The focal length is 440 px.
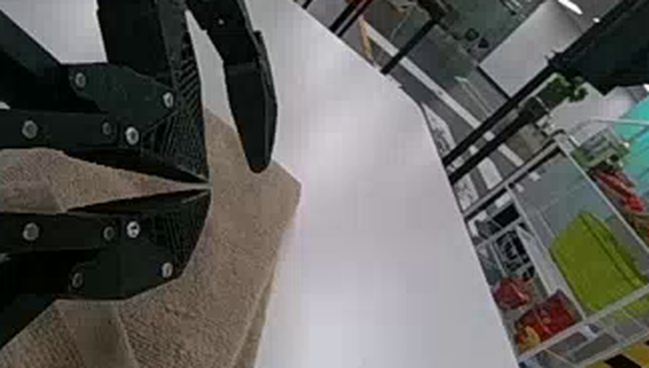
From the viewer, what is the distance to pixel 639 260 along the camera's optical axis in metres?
1.35

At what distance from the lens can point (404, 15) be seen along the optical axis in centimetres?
542.0

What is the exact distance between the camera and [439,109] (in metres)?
5.04

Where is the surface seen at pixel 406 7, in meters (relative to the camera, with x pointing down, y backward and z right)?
(-2.224, -5.385, 1.038)

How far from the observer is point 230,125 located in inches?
16.27

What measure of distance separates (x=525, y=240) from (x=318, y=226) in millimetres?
1988

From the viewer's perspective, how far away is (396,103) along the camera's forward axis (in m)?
0.86

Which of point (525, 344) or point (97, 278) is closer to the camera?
point (97, 278)

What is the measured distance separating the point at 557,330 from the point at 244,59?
1587mm

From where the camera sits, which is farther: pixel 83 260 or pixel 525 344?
pixel 525 344

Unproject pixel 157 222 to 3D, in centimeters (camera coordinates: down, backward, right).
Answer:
(1.4, -16.8, -6.2)

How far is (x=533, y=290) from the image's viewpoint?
1.68m

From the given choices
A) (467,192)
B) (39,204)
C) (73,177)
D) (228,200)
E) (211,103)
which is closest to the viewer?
(39,204)

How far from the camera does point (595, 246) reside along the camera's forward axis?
4.712 ft

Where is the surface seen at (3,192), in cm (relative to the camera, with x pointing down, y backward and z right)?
(0.4, -22.0, -15.4)

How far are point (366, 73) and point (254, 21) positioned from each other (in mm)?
287

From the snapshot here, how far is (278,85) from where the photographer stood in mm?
544

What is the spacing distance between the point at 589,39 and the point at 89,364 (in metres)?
2.19

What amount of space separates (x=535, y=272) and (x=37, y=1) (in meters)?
2.00

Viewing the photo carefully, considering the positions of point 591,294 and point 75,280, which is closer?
point 75,280

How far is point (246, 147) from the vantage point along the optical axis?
0.30 m

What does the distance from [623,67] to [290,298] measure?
6.903ft

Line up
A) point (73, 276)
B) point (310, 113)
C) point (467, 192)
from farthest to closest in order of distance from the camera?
point (467, 192)
point (310, 113)
point (73, 276)
